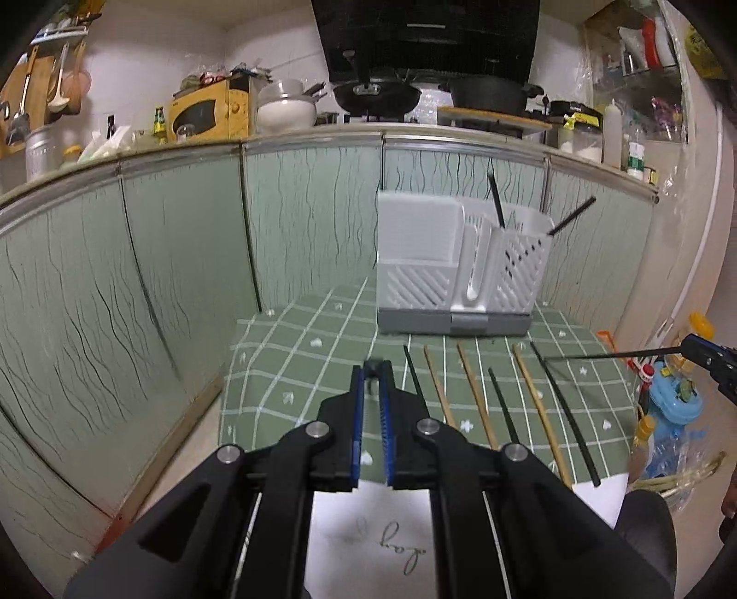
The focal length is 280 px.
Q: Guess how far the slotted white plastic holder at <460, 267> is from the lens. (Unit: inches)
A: About 13.8 inches
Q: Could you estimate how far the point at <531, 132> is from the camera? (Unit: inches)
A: About 31.2 inches
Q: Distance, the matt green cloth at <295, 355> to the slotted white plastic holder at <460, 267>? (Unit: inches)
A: About 9.5 inches
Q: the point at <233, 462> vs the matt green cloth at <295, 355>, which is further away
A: The matt green cloth at <295, 355>
